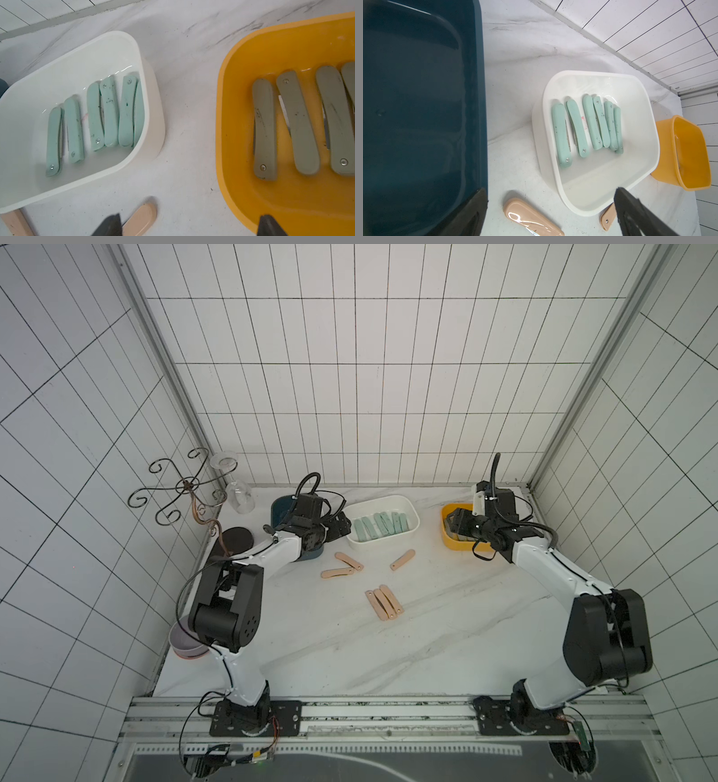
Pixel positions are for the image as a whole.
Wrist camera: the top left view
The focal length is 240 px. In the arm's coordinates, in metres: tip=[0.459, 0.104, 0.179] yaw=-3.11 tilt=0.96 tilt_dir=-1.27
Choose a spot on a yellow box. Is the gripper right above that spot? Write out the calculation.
Yellow box: at (232, 175)
Going straight down, the gripper lands at: (236, 222)
Offset right in the picture ≈ -0.004 m
Offset up in the picture ≈ 0.034 m
Picture right, in the arm's axes = (cos(yaw), sin(yaw)) = (cos(-3.11), sin(-3.11)) = (-1.000, -0.032)
Picture up, in the arm's axes = (-sin(yaw), cos(yaw)) = (0.032, -1.000)
Move = offset right × picture right + offset up × picture up = -0.004 × (-1.000, -0.032) + 0.034 × (0.032, -1.000) = (0.005, -0.034) m
Target = tip + move = (0.459, 0.104) + (0.005, -0.034) = (0.464, 0.070) m
Length of the move = √(0.005² + (-0.034)²) = 0.034 m
Lined up (within 0.02 m)? 0.034 ≥ 0.02, so no
